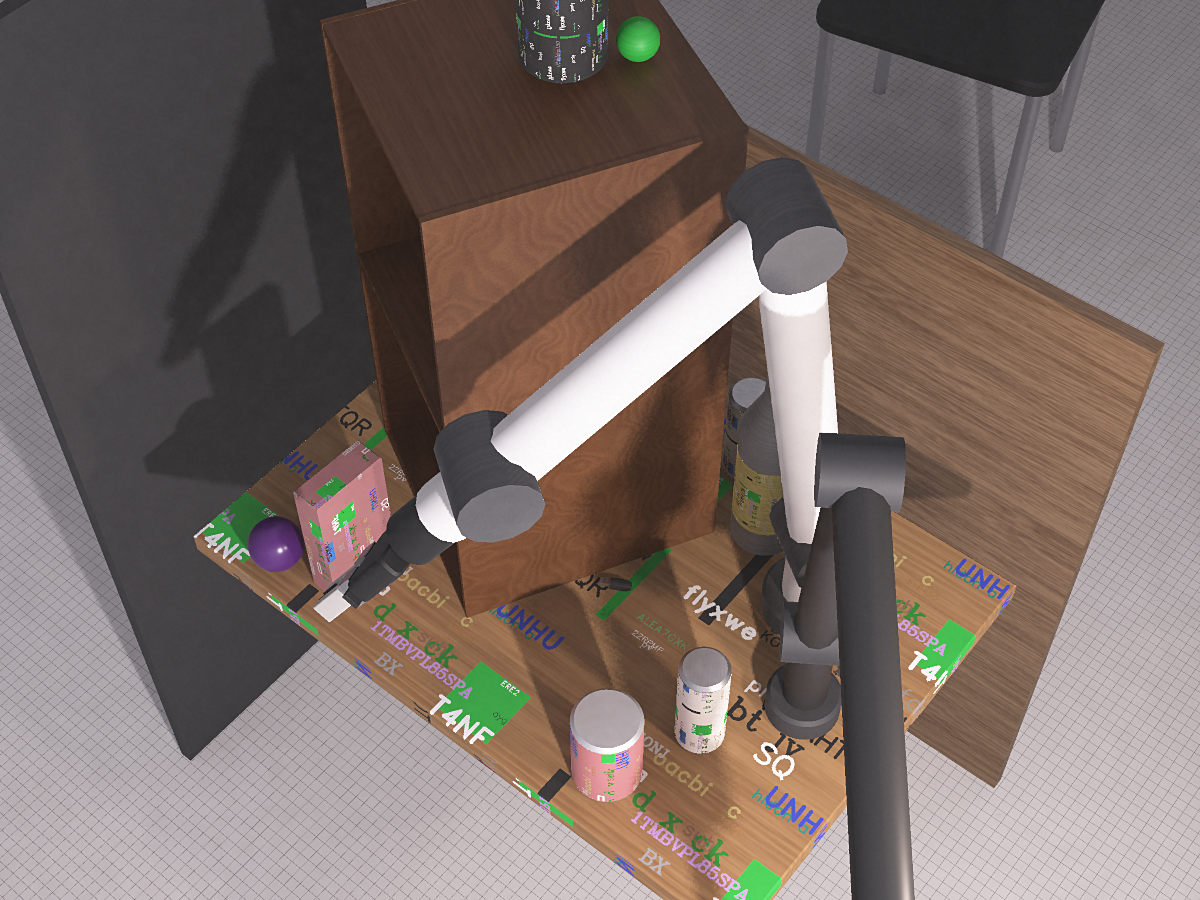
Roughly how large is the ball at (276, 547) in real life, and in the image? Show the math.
Real span ≈ 6.1 cm
Endpoints: (276, 516), (276, 571)
Span in the image = 571 − 516 = 55 px
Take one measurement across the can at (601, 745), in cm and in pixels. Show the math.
Real span ≈ 7.2 cm
Endpoints: (570, 745), (643, 745)
Span in the image = 643 − 570 = 73 px
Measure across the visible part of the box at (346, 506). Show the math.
Real span ≈ 11.4 cm
Endpoints: (305, 544), (383, 473)
Span in the image = √((383 − 305)² + (544 − 473)²) = 105 px
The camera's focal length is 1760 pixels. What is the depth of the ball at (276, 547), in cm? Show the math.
Distance = focal length × real span ÷ span in the image = 1760 × 6.1 ÷ 55 = 195.2 cm
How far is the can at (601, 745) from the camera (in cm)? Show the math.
Distance = focal length × real span ÷ span in the image = 1760 × 7.2 ÷ 73 = 173.6 cm
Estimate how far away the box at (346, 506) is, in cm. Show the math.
Distance = focal length × real span ÷ span in the image = 1760 × 11.4 ÷ 105 = 191.1 cm
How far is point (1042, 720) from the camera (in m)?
2.729
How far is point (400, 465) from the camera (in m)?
2.077
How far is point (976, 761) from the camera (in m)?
2.642
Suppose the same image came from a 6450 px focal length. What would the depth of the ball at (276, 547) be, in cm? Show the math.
Distance = focal length × real span ÷ span in the image = 6450 × 6.1 ÷ 55 = 715.4 cm
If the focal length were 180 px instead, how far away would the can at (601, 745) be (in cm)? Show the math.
Distance = focal length × real span ÷ span in the image = 180 × 7.2 ÷ 73 = 17.8 cm
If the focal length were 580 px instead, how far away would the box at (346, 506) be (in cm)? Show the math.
Distance = focal length × real span ÷ span in the image = 580 × 11.4 ÷ 105 = 63.0 cm
